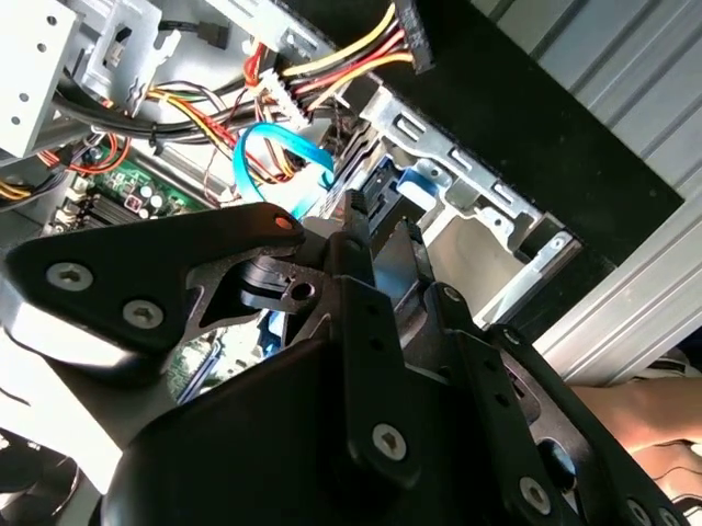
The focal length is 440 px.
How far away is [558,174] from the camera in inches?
6.23

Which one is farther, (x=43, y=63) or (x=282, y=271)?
(x=43, y=63)

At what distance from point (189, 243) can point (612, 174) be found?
150mm

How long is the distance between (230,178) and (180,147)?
0.04m

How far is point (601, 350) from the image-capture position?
413mm

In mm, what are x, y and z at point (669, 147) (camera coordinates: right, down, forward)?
(246, -87, 330)

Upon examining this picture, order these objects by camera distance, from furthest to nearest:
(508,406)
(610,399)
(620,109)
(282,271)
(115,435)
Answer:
(610,399)
(620,109)
(282,271)
(508,406)
(115,435)

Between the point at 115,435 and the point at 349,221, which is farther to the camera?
the point at 349,221

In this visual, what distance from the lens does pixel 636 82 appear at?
30.9 centimetres

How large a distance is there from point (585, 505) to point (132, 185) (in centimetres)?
32.9

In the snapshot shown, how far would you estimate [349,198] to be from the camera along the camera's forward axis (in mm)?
143

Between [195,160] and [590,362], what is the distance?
0.40 m

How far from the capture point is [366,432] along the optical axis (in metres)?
0.07

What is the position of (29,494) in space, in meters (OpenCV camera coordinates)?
(-0.233, 0.170, 0.312)

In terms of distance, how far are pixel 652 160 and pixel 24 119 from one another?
398 millimetres

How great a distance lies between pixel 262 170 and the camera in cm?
26.1

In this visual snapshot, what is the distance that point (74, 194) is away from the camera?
11.89 inches

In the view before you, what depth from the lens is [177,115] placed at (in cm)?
29.3

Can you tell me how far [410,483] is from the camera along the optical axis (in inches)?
2.44

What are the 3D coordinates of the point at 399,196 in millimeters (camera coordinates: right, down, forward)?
(21, -27, 183)

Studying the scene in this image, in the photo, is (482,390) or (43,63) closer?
(482,390)

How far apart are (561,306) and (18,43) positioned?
0.745 ft

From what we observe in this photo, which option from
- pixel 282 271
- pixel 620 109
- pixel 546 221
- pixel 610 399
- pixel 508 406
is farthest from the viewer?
pixel 610 399
